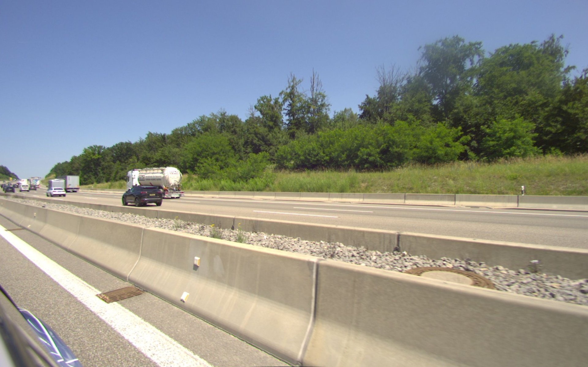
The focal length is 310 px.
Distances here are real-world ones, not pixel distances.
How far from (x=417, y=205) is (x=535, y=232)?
12.9 meters

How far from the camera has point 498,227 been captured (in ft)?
34.5

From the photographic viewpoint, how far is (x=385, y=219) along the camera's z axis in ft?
43.3

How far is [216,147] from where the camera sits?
233ft

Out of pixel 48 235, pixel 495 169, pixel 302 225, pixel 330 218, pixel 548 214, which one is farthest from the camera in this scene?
pixel 495 169

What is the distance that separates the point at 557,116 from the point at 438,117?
71.9 feet

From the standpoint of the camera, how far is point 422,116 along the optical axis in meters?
45.7

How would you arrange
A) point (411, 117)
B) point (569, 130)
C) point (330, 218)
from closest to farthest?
point (330, 218) → point (569, 130) → point (411, 117)

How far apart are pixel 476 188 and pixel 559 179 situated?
519cm

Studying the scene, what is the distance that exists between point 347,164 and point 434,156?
10.8 metres

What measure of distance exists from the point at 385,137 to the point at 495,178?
21.6 meters

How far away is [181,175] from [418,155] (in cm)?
2886

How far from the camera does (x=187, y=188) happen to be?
3651 centimetres

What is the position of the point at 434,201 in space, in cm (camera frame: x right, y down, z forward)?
(1044, 130, 2199)

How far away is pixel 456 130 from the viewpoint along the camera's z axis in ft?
115

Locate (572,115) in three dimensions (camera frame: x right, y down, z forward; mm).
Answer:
(28650, -6593, 30900)

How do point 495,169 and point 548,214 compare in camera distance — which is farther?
point 495,169

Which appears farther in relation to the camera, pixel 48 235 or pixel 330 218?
pixel 330 218

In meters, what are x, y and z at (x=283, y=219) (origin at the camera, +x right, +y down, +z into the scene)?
(-0.27, 1.62, 13.90)

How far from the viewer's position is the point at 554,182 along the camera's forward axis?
2172cm

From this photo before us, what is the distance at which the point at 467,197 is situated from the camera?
67.8 feet

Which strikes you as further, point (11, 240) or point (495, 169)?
point (495, 169)

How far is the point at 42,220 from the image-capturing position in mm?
9672
